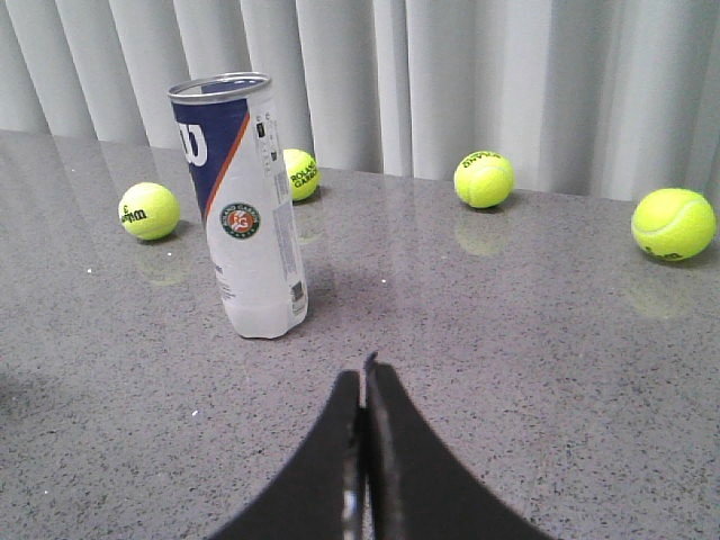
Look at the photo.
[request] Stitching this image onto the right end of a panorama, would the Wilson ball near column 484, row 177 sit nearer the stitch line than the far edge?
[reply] no
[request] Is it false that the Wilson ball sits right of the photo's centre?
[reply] no
